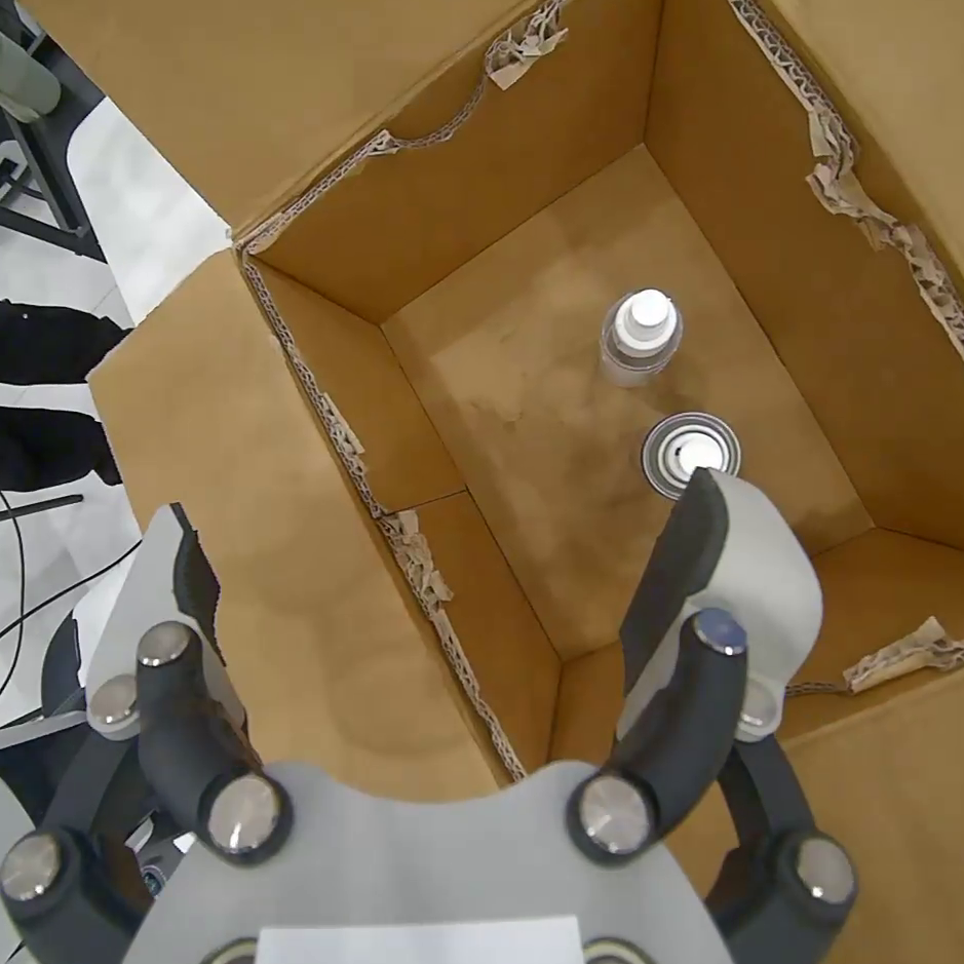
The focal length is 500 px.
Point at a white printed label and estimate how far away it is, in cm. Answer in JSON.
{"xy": [493, 956], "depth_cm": 4.8}
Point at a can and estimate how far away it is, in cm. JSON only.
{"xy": [680, 444], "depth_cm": 23.6}
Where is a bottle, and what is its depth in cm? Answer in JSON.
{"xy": [644, 328], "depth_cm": 21.4}
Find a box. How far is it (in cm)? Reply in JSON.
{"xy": [448, 139], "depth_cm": 24.3}
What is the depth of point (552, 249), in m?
0.342
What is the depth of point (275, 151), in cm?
22.2
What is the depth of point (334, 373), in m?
0.264
